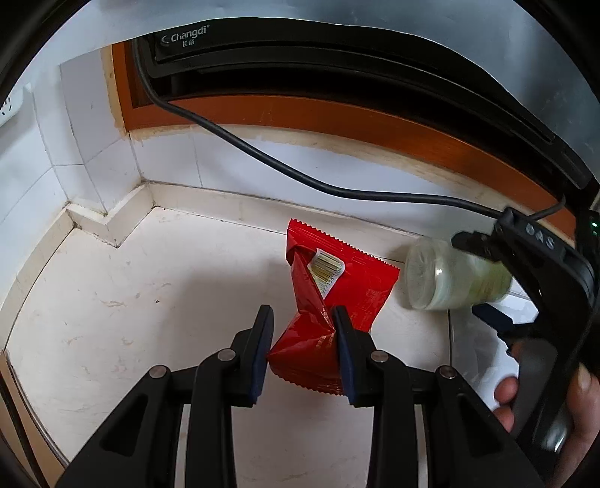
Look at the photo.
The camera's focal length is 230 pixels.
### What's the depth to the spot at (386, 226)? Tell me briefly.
Around 0.209 m.

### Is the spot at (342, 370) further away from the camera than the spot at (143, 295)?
No

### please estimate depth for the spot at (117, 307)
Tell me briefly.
0.178 m from the camera.

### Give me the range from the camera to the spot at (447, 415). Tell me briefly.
Roughly 0.044 m from the viewpoint.

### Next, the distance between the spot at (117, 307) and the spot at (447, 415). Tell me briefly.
Close to 0.265 m.

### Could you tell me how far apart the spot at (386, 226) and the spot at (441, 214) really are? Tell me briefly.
Looks like 0.055 m.

